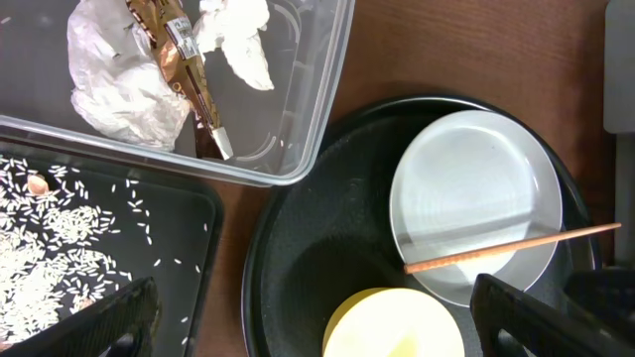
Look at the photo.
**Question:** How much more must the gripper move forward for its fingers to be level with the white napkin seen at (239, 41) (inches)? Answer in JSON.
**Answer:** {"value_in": 8.4}

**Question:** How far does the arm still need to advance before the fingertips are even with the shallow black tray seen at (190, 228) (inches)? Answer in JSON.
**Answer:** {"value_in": 6.0}

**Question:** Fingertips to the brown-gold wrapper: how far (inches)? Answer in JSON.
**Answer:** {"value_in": 8.3}

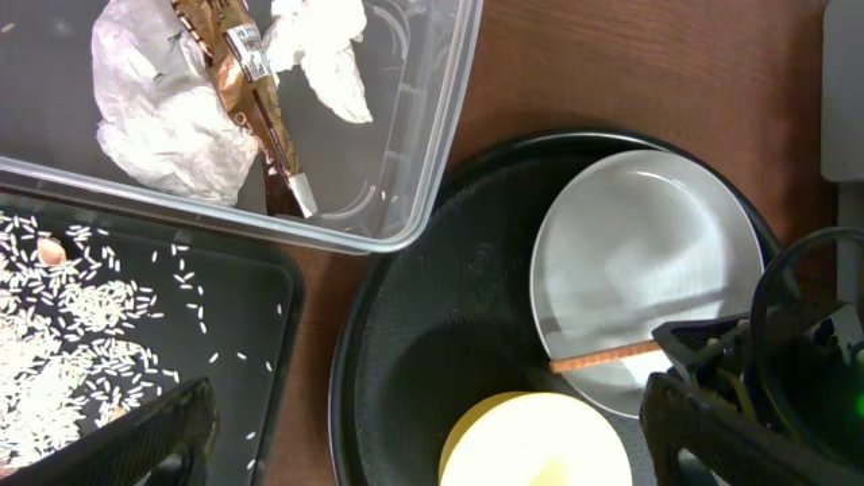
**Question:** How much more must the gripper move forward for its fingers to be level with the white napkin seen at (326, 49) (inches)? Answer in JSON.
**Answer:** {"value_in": 8.4}

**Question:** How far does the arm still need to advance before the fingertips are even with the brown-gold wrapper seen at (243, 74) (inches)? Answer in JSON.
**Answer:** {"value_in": 7.2}

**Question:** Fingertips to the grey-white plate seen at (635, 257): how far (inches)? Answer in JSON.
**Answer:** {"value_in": 10.9}

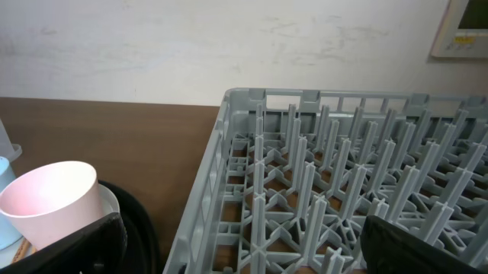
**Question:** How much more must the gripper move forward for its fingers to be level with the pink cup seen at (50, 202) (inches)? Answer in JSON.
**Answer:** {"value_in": 5.2}

